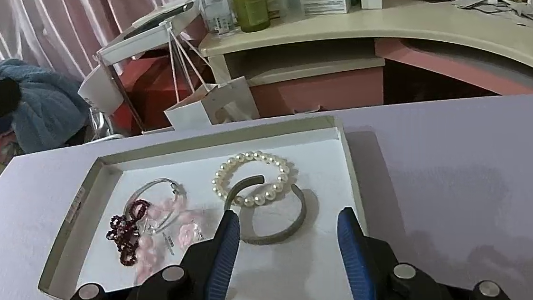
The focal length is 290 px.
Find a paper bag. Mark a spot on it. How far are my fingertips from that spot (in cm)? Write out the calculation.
Where the fingertips would meet: pixel (291, 224), depth ≈ 12.9 cm
Paper bag: pixel (214, 103), depth ≈ 60.0 cm
Ahead = object depth − fingertip depth = 60.0 − 12.9 = 47.1 cm
Right of the fingertips ≈ -15.9 cm
Down from the fingertips ≈ -12.1 cm
Total distance = √(ahead² + right² + down²) = √(47.1² + (-15.9)² + (-12.1)²) = 51.2 cm
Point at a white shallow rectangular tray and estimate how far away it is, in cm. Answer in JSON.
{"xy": [293, 283], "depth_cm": 18.8}
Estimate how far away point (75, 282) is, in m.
0.21
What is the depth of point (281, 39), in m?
0.57
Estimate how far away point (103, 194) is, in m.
0.29
